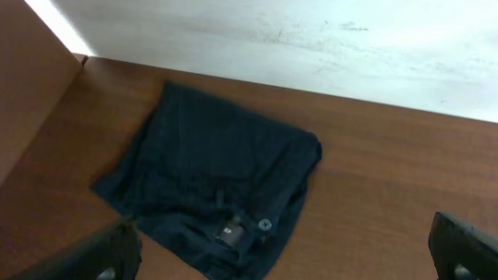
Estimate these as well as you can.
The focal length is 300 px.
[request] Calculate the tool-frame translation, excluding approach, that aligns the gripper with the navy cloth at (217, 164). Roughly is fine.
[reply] Left 109 mm, down 192 mm.
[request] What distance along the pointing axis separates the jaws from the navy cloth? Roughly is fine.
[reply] 324 mm.
